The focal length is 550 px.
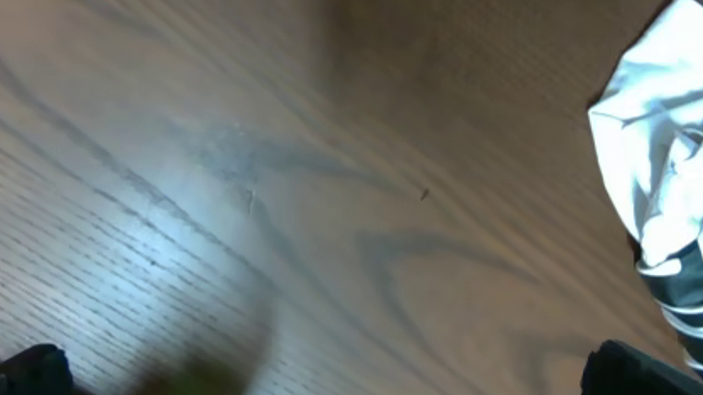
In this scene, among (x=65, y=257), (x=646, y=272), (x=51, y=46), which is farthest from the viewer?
(x=646, y=272)

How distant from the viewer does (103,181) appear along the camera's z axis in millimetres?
287

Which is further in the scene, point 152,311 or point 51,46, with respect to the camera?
point 152,311

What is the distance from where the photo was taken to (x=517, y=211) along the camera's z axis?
0.312 metres

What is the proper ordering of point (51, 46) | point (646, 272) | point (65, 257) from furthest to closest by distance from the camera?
1. point (646, 272)
2. point (65, 257)
3. point (51, 46)

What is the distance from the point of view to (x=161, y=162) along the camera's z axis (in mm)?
288

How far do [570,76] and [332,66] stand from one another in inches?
5.11

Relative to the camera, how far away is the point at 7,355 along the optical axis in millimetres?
302

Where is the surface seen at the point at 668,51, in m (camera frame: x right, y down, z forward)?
(0.172, -0.080, 0.302)

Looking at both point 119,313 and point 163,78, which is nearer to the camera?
point 163,78

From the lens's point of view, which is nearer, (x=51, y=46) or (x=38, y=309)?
(x=51, y=46)

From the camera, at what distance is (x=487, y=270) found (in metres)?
0.318

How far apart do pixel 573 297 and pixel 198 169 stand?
22.6 cm

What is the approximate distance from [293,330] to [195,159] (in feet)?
0.363

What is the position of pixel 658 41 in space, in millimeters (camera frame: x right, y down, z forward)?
(166, -85, 300)

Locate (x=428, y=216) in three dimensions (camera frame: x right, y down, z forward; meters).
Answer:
(0.042, 0.011, 0.308)

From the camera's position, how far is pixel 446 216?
0.309 meters

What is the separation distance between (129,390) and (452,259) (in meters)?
0.199

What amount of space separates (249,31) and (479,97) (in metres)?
0.127

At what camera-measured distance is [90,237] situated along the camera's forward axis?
0.960ft

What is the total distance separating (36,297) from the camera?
296mm

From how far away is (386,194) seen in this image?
0.303 m

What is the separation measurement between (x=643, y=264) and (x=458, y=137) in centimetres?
13.3
